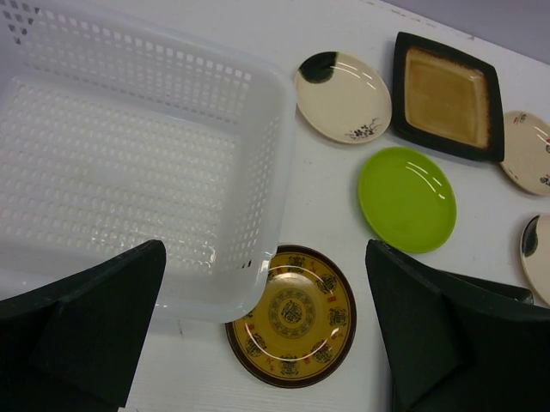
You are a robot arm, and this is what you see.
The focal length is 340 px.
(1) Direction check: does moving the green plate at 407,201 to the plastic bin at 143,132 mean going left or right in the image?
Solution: left
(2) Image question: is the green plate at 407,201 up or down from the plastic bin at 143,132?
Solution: down
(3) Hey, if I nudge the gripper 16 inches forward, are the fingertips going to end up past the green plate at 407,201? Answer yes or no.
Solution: yes
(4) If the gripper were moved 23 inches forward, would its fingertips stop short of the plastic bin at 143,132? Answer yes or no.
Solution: no
